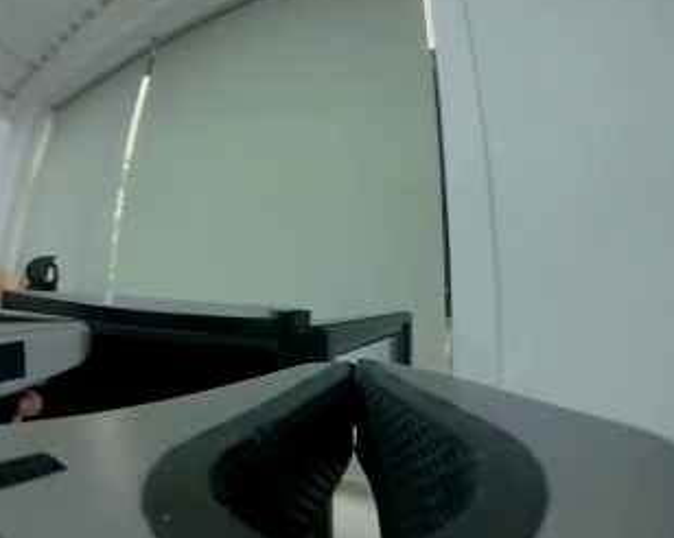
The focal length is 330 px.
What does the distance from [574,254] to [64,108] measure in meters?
3.897

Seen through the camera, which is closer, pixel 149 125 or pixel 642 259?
pixel 642 259

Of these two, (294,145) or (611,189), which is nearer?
(611,189)

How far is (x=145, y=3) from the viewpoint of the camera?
151.6cm

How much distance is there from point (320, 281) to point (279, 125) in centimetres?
66.4

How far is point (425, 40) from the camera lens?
99.7 centimetres

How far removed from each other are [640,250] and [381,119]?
0.878 metres

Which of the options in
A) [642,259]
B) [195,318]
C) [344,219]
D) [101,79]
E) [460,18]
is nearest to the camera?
[195,318]

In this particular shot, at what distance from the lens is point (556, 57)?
60.8cm

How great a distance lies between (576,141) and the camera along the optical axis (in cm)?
59.9

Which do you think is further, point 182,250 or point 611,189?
point 182,250

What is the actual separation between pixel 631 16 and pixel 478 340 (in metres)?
0.947

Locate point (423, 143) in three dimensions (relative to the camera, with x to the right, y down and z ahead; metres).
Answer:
(0.287, -0.410, 1.002)

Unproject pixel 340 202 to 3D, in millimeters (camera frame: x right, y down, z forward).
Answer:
(11, -231, 1126)

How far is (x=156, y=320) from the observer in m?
0.363

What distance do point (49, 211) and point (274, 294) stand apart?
2.464 m

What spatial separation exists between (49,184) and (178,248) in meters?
2.066

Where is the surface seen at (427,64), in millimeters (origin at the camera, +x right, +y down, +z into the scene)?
(327, -724, 994)

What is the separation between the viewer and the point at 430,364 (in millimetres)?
977

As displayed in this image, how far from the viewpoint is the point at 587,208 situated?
594 millimetres

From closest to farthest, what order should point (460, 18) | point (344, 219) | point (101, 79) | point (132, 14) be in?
point (460, 18)
point (344, 219)
point (132, 14)
point (101, 79)

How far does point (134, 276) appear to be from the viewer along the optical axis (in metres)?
1.622

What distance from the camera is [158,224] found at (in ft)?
5.087
